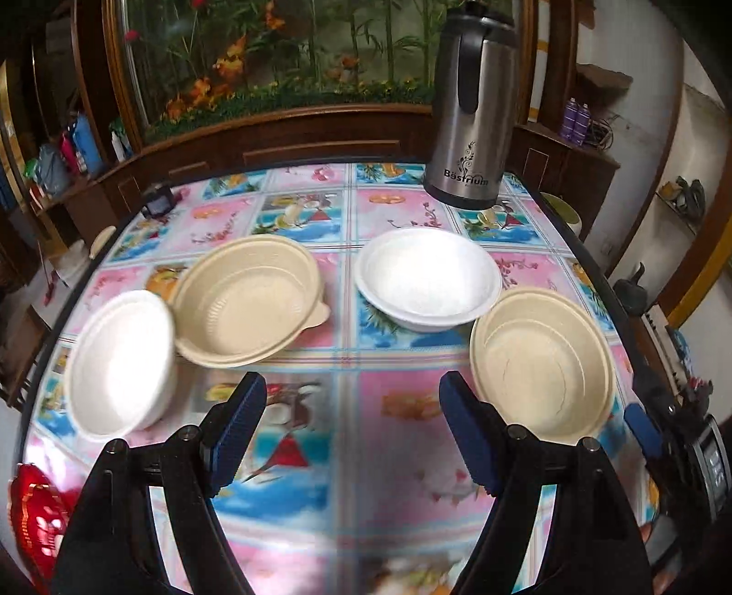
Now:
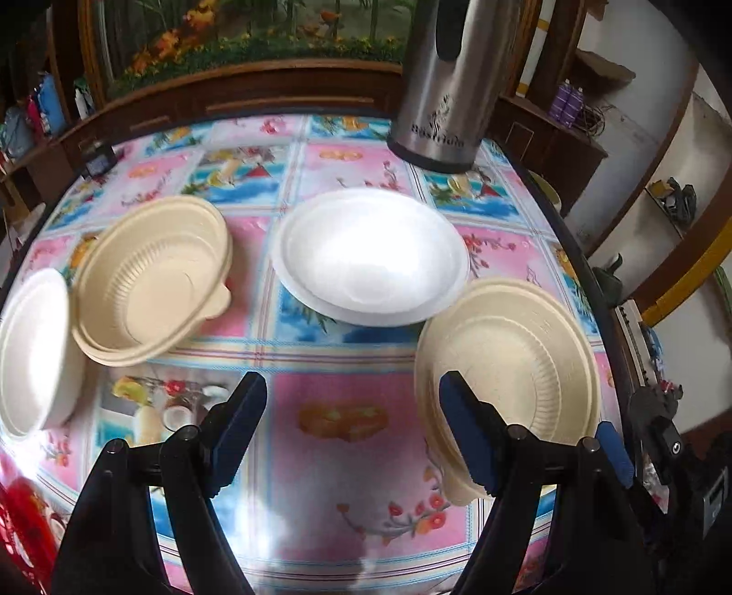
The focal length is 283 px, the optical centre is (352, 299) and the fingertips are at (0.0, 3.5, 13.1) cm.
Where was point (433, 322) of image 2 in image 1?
[477, 327]
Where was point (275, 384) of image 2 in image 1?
[360, 381]
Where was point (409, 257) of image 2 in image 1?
[457, 278]
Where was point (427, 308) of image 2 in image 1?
[475, 313]
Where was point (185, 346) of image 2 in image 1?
[279, 356]
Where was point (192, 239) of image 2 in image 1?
[276, 271]
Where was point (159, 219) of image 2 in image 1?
[245, 253]
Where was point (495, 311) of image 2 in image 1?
[524, 315]
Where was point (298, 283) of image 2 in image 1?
[380, 299]
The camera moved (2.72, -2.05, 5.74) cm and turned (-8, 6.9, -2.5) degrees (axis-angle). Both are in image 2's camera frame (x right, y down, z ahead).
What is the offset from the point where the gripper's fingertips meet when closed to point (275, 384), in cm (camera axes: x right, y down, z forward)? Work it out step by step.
Match in image 1: (360, 381)
Lens distortion: too large to triangulate
Estimated depth: about 17.2 cm
Right of the camera: about -5.0 cm
Down from the camera: about 5.4 cm
From the fingertips = (right, down, depth) - fingertips = (-5.0, 5.4, 17.2) - (0.0, 3.5, 13.1) = (-5.0, 1.9, 4.1) cm
Between the fingers? no
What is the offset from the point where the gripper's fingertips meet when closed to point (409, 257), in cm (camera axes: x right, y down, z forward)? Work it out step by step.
Match in image 1: (457, 278)
Lens distortion: too large to triangulate
Estimated depth: about 19.7 cm
Right of the camera: about 4.1 cm
Down from the camera: about -3.0 cm
From the fingertips = (right, down, depth) - fingertips = (4.1, -3.0, 19.7) - (0.0, 3.5, 13.1) = (4.1, -6.5, 6.6) cm
Between the fingers? no
